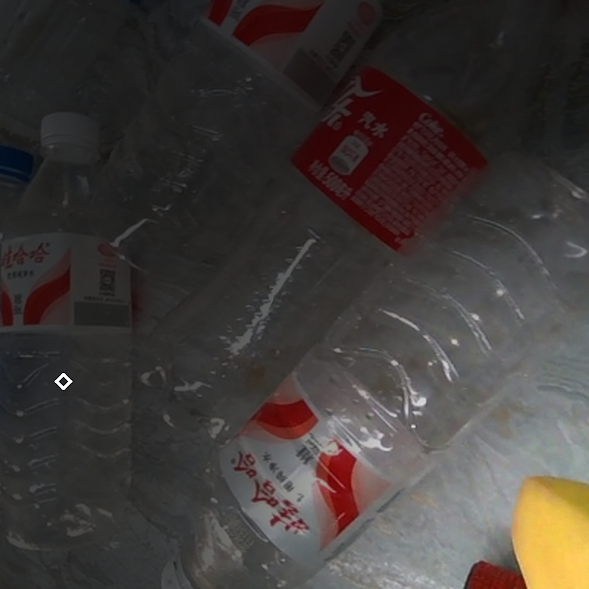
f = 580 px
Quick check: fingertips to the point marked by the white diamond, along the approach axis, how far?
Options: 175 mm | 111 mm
175 mm
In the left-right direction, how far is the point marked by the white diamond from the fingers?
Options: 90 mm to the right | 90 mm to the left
90 mm to the left
